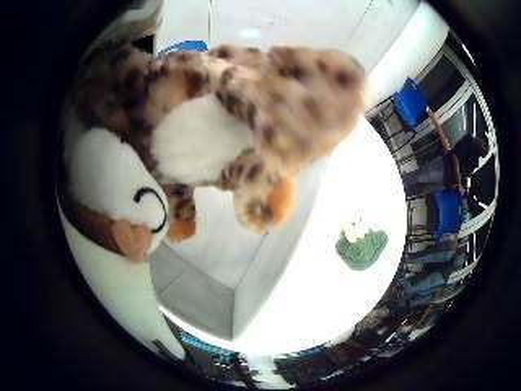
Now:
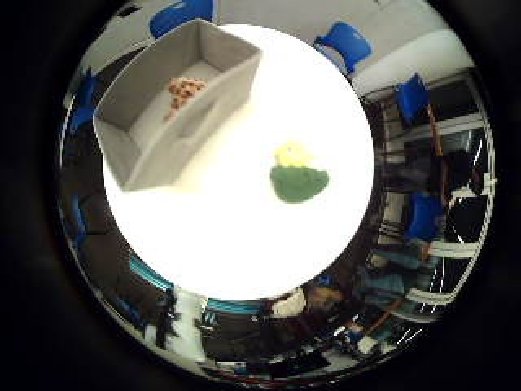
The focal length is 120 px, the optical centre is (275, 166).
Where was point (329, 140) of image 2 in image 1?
[372, 193]
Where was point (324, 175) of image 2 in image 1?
[383, 236]
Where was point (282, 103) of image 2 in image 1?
[328, 171]
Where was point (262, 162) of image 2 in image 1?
[327, 241]
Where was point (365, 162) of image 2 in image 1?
[399, 196]
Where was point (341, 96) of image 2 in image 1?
[367, 140]
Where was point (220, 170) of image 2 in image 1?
[290, 263]
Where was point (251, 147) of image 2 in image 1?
[314, 230]
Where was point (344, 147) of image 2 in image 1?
[383, 192]
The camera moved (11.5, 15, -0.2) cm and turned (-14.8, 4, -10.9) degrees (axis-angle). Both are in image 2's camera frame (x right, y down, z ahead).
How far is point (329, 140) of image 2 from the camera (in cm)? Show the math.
Same point in image 1: (372, 193)
Lens distortion: too large to triangulate
Depth by eye ~ 39.2 cm
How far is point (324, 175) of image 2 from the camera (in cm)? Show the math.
Same point in image 1: (383, 236)
Lens distortion: too large to triangulate
Depth by eye ~ 26.8 cm
